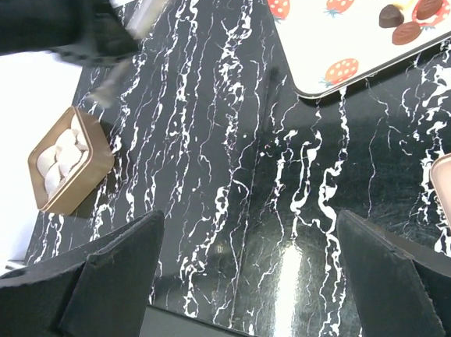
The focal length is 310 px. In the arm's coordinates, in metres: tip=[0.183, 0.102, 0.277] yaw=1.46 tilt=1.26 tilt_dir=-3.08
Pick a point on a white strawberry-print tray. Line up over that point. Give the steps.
White strawberry-print tray: pixel (335, 43)
Going straight down, the gripper lands at: (359, 258)
Error right in the image ≈ 0.008 m (measured in the arm's xy plane; from this camera angle, the point appears left of the landing spot)
Error up in the image ≈ 0.317 m
Image right, in the arm's axes = (cos(yaw), sin(yaw)) = (cos(1.46), sin(1.46)) = (0.111, 0.994)
Image up, in the arm's axes = (-sin(yaw), cos(yaw)) = (-0.994, 0.111)
Move = error right · image right + error up · image up = 0.008 · (0.111, 0.994) + 0.317 · (-0.994, 0.111) = (-0.314, 0.043) m
Target = tip + move = (0.183, 0.102) + (-0.314, 0.043) = (-0.131, 0.145) m
Distance to move = √((-0.314)² + 0.043²) = 0.317 m
Already lined up (within 0.02 m)? 0.317 ≥ 0.02, so no
